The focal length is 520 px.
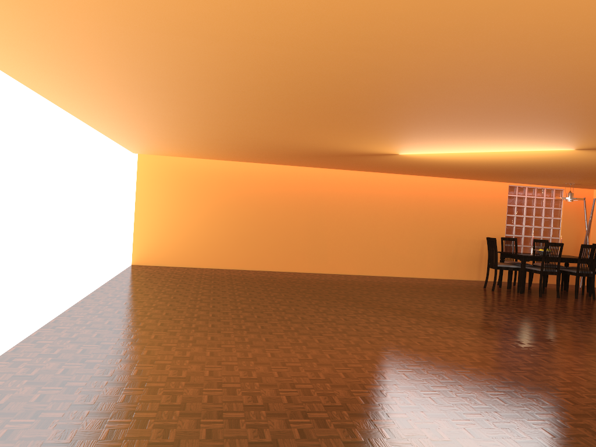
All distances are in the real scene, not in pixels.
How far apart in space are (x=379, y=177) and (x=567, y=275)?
3.40 meters

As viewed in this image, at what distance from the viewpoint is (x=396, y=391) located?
301cm

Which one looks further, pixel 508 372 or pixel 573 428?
pixel 508 372

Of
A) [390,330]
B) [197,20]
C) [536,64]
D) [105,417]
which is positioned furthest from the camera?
[390,330]

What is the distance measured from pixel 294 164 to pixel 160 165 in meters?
2.14

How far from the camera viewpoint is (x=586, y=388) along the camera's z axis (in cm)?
331

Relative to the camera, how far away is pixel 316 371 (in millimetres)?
3314

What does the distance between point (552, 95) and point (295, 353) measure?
232cm

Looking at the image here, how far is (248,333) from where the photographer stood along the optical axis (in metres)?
4.18

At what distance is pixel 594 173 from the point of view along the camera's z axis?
6.33 metres

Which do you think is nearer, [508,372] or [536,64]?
[536,64]

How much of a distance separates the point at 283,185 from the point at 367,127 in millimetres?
4465

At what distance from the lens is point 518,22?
1.78 metres

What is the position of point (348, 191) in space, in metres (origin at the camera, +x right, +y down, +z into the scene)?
(0.85, -0.54, 8.64)

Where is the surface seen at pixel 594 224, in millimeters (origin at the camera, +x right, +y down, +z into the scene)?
(5336, 26, 9287)

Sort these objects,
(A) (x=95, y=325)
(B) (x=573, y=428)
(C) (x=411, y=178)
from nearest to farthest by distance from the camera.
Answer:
1. (B) (x=573, y=428)
2. (A) (x=95, y=325)
3. (C) (x=411, y=178)

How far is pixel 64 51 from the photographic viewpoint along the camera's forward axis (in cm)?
249

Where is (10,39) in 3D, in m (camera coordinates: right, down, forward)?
(-1.31, -0.84, 2.36)

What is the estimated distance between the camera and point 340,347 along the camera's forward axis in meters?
3.93

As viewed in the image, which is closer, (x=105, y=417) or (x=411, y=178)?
(x=105, y=417)

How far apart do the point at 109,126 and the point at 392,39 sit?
369 centimetres

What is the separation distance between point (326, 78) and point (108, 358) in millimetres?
2198

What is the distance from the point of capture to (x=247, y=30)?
2.03 metres
